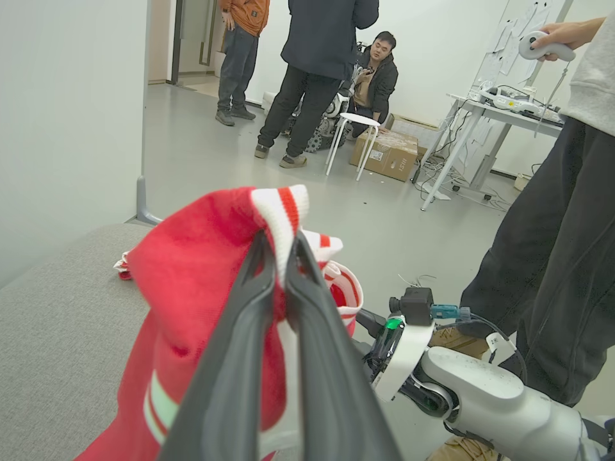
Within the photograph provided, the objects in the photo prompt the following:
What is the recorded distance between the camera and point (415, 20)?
367.4 cm

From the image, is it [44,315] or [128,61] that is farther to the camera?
[128,61]

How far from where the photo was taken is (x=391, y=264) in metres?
1.963

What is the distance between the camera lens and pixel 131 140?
3.345 feet

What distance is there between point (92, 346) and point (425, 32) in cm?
447.7

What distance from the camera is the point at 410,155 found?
3.358 metres

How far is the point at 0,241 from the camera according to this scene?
639 millimetres

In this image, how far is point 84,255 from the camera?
1.825ft

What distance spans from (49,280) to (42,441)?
283mm

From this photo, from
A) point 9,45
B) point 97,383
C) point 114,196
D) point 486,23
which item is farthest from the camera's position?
point 486,23

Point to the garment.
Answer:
(191, 269)

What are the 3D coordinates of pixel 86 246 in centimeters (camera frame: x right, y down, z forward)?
(-44.5, 3.4, 57.9)

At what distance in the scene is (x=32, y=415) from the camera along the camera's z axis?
30.5 cm

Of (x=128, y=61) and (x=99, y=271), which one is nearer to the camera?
(x=99, y=271)

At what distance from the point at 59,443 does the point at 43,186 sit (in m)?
0.686

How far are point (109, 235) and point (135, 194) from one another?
0.598 m

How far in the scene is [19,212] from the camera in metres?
0.667

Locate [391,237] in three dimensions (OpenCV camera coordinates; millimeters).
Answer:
(586, 44, 2292)
